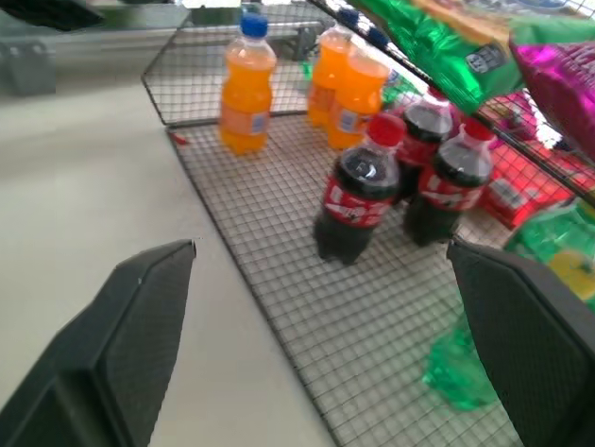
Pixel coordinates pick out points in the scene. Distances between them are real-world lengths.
| Distance (the spot at (462, 398), the spot at (508, 367)) | 28 cm |
| the spot at (508, 367) distance from lens | 8 cm |
| range the spot at (365, 151) to the spot at (46, 87) | 44 cm |
| sensor-to-spot at (365, 151) distance | 32 cm |
